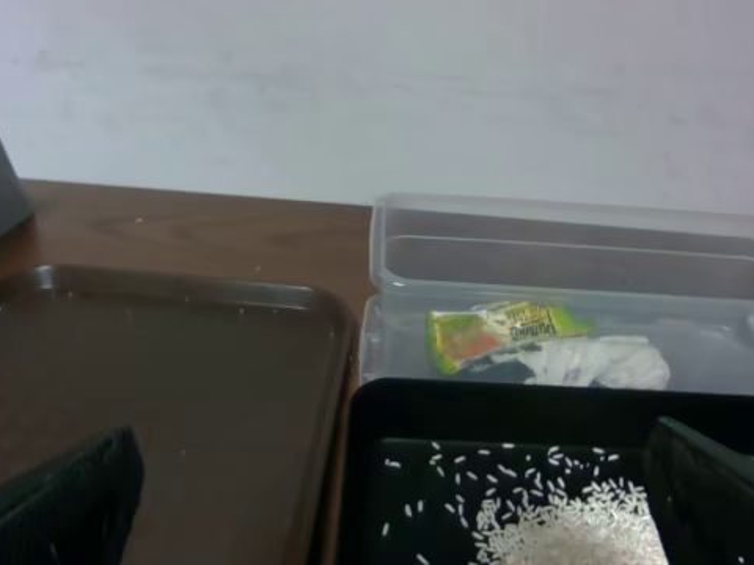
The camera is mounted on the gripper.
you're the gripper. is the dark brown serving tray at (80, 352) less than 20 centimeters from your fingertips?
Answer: no
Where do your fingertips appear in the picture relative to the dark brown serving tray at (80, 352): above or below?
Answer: below
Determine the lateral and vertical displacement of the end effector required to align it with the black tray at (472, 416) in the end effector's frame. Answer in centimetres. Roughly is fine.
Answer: right: 5 centimeters; down: 13 centimeters
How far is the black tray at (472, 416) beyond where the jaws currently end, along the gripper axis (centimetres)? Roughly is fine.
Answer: 18 centimeters
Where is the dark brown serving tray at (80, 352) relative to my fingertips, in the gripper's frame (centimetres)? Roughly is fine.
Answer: left: 22 centimeters; down: 13 centimeters; forward: 24 centimeters
